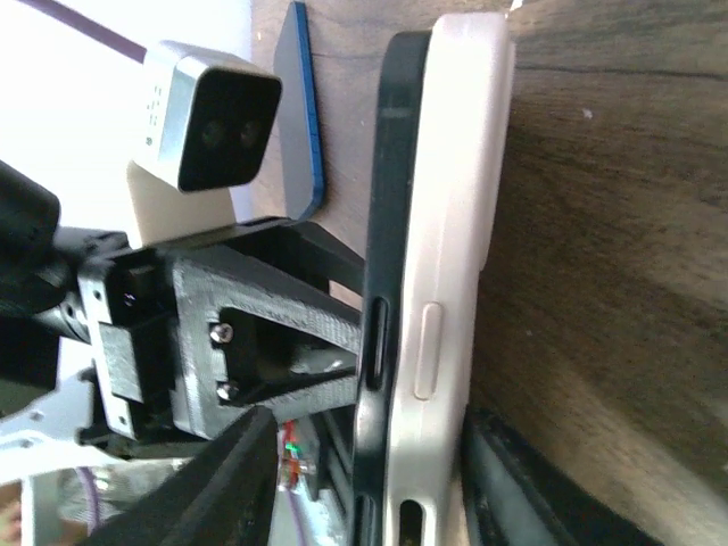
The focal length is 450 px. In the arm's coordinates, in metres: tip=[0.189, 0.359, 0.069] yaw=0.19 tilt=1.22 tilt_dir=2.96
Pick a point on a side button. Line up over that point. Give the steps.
Side button: pixel (430, 334)
Where the gripper would land: (564, 399)
Error right in the picture ≈ 0.018 m (measured in the arm's xy plane; from this camera angle, the point appears left of the landing spot)
Error up in the picture ≈ 0.025 m
Picture right, in the arm's axes = (cos(yaw), sin(yaw)) = (cos(0.19), sin(0.19)) = (0.982, 0.189)
Picture up, in the arm's axes = (-sin(yaw), cos(yaw)) = (-0.189, 0.982)
Move = error right × picture right + error up × picture up = 0.018 × (0.982, 0.189) + 0.025 × (-0.189, 0.982) = (0.013, 0.028) m
Target = tip + move = (0.189, 0.359) + (0.013, 0.028) = (0.202, 0.387) m
Distance to move = √(0.013² + 0.028²) = 0.031 m
Lined up already (within 0.02 m)? 0.031 ≥ 0.02, so no
